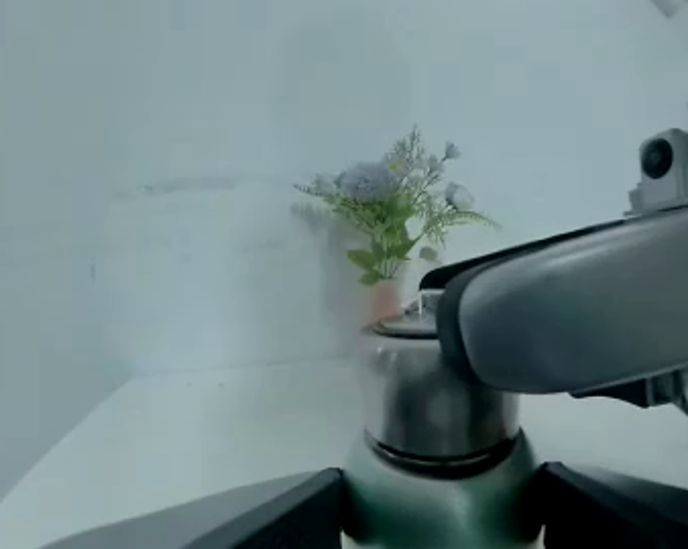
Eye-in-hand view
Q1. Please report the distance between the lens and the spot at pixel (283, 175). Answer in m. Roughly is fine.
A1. Close to 0.49 metres.

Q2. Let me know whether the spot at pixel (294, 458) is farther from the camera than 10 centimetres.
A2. Yes.

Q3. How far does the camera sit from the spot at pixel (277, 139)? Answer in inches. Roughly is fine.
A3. About 19 inches.

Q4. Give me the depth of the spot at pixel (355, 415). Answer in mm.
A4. The spot at pixel (355, 415) sits about 327 millimetres away.

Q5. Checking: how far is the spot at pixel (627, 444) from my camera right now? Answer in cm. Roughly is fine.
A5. Looks like 20 centimetres.

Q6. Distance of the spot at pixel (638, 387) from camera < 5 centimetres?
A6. No.

